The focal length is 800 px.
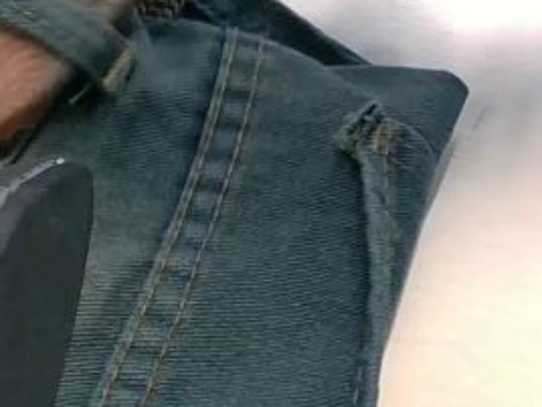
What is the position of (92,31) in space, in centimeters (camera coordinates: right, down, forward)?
(-4.1, -4.0, 18.5)

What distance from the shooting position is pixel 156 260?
179 mm

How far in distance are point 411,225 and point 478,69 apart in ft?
0.307

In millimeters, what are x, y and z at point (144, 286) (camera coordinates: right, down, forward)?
(-27, 18, 174)

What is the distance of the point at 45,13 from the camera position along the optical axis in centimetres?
18.3

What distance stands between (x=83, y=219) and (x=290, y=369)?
0.289 ft

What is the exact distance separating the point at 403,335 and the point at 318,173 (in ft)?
0.150

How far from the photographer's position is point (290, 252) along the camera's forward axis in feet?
0.625

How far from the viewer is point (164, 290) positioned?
17.5cm

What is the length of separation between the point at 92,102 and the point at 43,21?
23mm

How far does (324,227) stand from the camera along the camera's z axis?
0.197 metres

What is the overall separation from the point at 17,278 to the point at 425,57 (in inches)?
8.73

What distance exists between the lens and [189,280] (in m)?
0.178

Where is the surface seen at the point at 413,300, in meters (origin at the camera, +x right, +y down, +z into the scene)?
(0.036, 0.025, 0.203)

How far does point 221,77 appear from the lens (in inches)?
8.40

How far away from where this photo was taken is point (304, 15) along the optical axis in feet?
0.891

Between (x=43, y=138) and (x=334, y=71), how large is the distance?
89 millimetres

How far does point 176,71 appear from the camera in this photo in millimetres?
210
